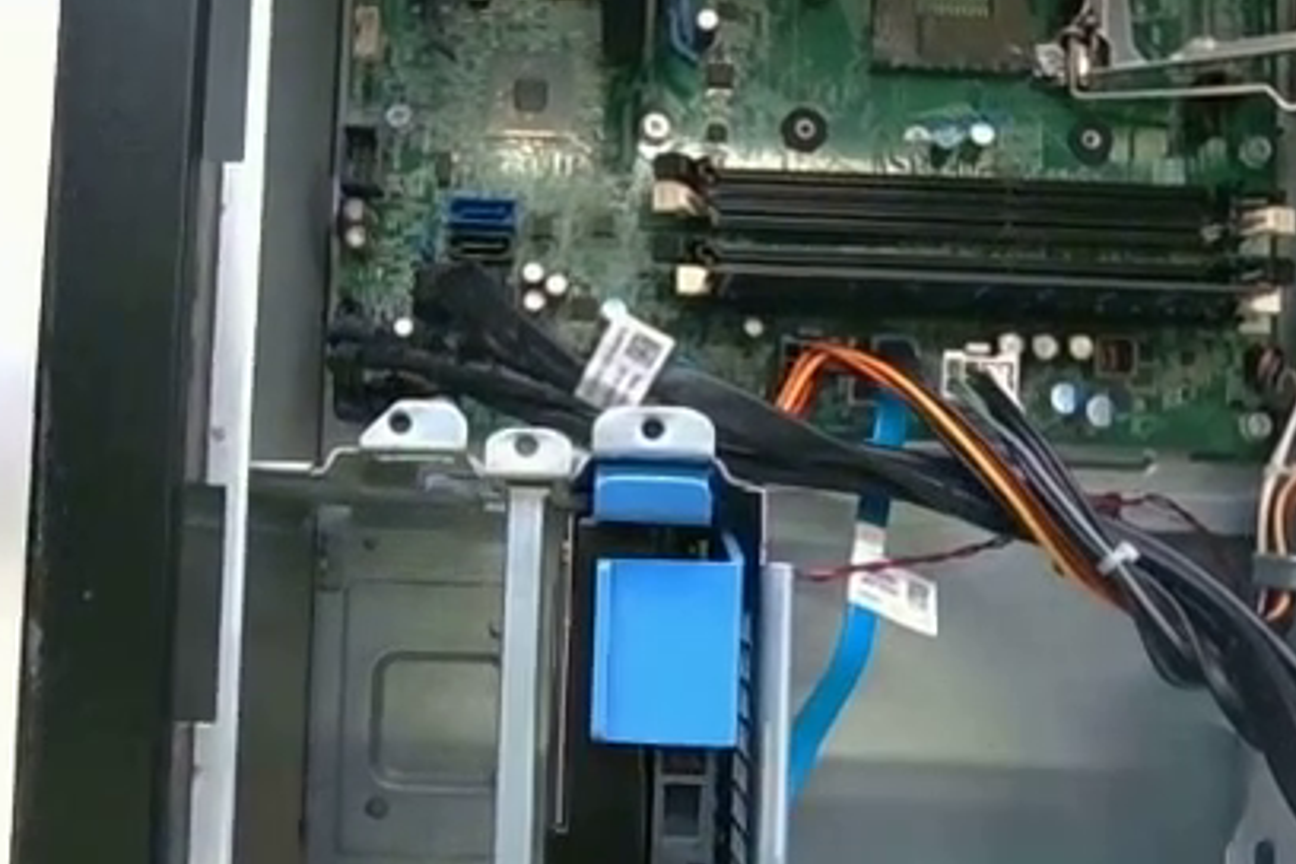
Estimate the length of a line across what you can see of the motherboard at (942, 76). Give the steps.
True size ≈ 23.7 cm
Endpoints: (347, 69), (1268, 80)
Size in the image = √((1268 − 347)² + (80 − 69)²) = 921 px
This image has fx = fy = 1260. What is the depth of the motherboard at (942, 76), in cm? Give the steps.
Distance from the camera = focal length × true size / size in the image = 1260 × 23.7 / 921 = 32.4 cm
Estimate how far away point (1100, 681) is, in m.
0.340
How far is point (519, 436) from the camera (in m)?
0.183
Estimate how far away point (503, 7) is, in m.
0.331
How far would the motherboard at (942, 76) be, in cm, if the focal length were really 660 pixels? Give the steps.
Distance from the camera = focal length × true size / size in the image = 660 × 23.7 / 921 = 17.0 cm
